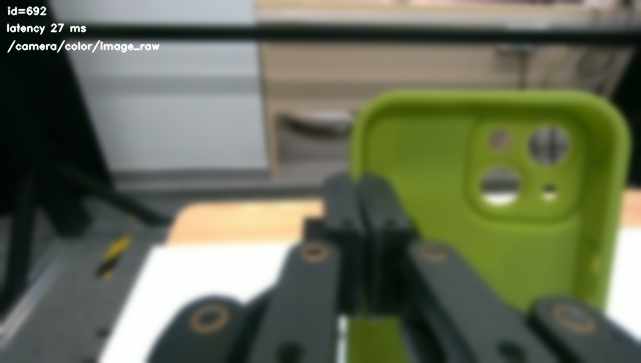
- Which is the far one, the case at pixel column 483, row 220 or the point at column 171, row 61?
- The point at column 171, row 61
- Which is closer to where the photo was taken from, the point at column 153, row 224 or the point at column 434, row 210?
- The point at column 434, row 210
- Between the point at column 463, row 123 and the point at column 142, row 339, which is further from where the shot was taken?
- The point at column 142, row 339
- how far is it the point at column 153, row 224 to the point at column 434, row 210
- Roughly 135.4 centimeters
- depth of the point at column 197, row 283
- Roughly 30.8 centimeters
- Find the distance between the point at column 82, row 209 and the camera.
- Roughly 123.7 centimeters
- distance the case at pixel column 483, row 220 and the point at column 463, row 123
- Roughly 4.0 centimeters
